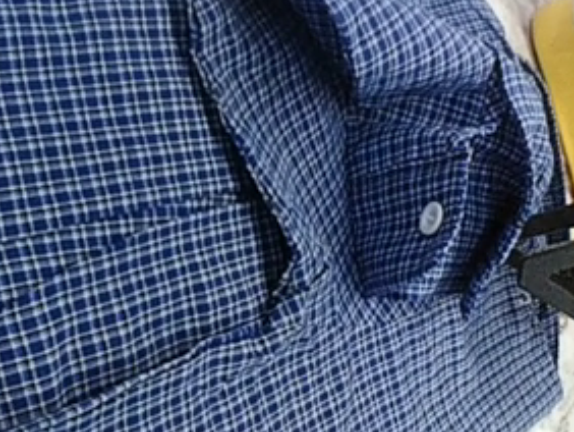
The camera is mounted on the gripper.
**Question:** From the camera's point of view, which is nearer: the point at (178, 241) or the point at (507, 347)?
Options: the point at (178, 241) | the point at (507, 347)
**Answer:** the point at (178, 241)

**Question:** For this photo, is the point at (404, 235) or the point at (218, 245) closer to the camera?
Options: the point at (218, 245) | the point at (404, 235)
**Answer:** the point at (218, 245)

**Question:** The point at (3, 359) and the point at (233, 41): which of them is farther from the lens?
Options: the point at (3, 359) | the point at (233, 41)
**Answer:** the point at (233, 41)

